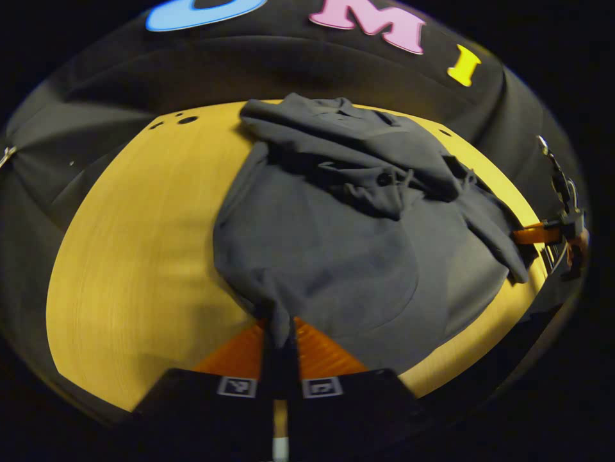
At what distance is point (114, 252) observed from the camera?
0.149 metres

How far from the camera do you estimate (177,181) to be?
226mm

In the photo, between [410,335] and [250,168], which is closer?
[410,335]

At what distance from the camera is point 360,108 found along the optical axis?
0.453m

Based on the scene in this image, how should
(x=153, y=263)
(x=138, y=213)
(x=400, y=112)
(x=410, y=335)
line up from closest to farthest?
(x=410, y=335), (x=153, y=263), (x=138, y=213), (x=400, y=112)

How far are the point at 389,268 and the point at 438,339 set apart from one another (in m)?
0.087

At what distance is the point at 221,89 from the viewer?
16.01 inches

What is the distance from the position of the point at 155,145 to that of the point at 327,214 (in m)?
0.389

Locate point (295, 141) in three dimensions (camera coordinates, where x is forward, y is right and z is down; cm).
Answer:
(21.8, -1.2, -11.8)

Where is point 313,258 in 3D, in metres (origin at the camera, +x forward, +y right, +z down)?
(0.165, 0.005, 0.025)

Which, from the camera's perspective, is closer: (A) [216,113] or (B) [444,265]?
(B) [444,265]

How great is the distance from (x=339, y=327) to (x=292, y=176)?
184mm

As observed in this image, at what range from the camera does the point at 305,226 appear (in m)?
0.187

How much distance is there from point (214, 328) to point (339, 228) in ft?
0.473

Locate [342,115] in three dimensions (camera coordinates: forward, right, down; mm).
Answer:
(415, 93, -310)

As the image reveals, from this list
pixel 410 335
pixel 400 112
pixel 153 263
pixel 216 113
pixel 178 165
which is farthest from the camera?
pixel 400 112

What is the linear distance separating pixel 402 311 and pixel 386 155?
7.04 inches

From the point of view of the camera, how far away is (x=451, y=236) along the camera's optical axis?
0.635 ft

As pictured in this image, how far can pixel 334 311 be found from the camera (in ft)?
0.442

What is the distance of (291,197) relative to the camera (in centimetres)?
20.8

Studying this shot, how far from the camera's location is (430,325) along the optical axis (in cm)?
12.9

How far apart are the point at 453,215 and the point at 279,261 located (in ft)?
0.744
